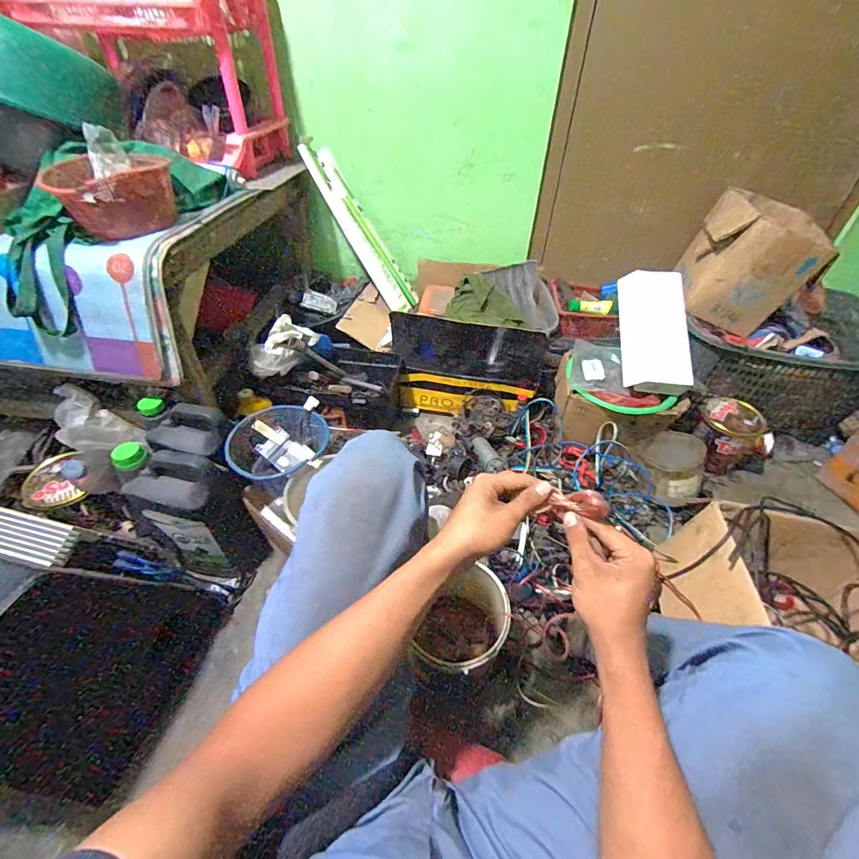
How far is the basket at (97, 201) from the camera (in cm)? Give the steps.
Endpoints: (36, 185), (173, 186)
Real span ≈ 26.3 cm
Apparent span = √((173 - 36)² + (186 - 185)²) = 137 px
Focal length ≈ 410 px
Distance = focal length · real span / apparent span = 410 · 26.3 / 137 = 78.7 cm
